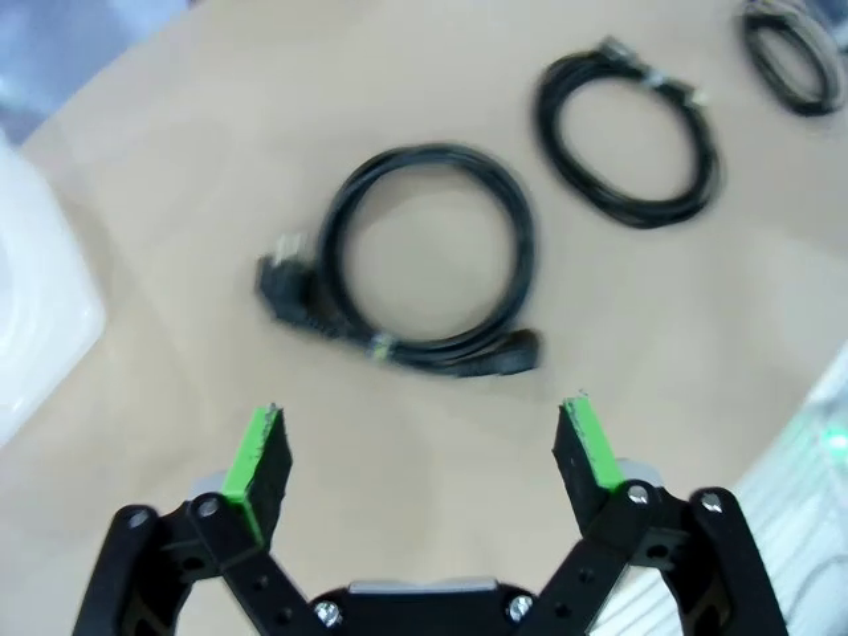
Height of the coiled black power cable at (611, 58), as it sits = 2.2 cm.
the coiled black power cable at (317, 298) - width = 17.4 cm.
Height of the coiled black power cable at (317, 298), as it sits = 2.7 cm.
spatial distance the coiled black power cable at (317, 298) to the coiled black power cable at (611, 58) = 28.6 cm.
